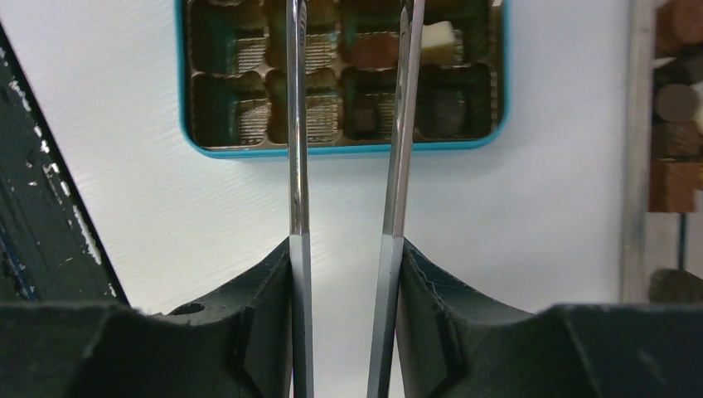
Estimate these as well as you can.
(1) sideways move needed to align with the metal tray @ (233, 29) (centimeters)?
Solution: 7 cm to the left
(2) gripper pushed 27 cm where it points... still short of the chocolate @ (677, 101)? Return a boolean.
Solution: False
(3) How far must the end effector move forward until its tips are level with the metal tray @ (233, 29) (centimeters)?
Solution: 15 cm
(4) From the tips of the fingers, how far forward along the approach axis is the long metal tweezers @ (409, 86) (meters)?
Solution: 0.02 m
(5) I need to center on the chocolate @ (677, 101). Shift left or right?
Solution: Right
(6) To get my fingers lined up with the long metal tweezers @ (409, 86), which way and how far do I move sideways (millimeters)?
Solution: 21 mm to the right
